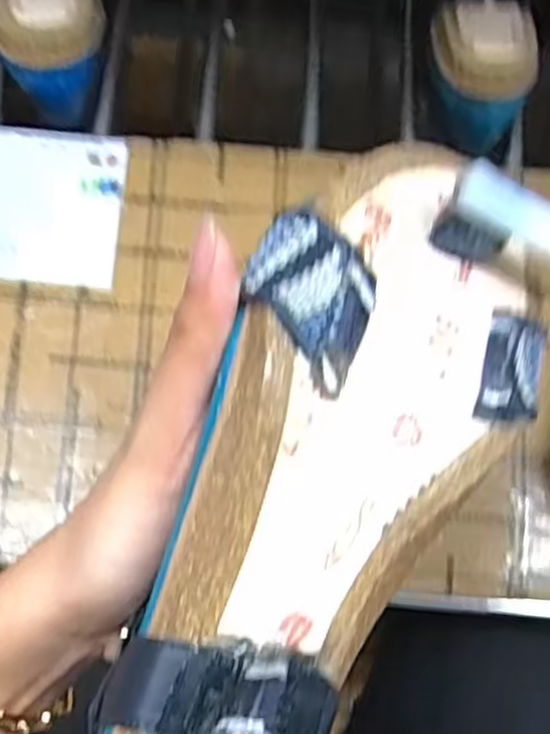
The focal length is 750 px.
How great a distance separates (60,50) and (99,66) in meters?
0.05

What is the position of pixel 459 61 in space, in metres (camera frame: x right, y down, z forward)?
(0.102, -0.164, 0.471)

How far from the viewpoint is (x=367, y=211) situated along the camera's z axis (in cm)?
22.2

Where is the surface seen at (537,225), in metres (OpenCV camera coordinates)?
(0.072, -0.037, 0.225)

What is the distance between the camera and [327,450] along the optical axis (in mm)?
193

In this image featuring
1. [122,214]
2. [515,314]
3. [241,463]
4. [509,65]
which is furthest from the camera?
[509,65]

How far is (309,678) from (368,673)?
32.0cm

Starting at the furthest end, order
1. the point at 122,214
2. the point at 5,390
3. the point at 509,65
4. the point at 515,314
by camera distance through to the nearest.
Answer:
the point at 509,65 → the point at 122,214 → the point at 5,390 → the point at 515,314

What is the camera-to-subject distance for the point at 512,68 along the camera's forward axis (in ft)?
1.52

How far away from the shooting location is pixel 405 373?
206 mm

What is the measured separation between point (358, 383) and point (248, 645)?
74 mm

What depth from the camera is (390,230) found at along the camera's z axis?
8.77 inches

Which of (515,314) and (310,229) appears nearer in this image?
(310,229)

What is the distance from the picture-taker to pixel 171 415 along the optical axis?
0.20 metres

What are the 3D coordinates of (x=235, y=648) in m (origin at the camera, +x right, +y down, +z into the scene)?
(-0.010, 0.073, 0.185)

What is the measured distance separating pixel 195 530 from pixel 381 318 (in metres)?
0.07

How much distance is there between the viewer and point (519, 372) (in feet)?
0.74

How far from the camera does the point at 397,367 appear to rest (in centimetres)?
20.5

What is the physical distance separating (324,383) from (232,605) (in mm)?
62

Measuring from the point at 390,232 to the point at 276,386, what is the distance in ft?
0.20

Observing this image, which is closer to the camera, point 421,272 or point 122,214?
point 421,272

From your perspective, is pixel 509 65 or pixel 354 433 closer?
pixel 354 433

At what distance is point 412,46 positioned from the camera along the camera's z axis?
1.745ft
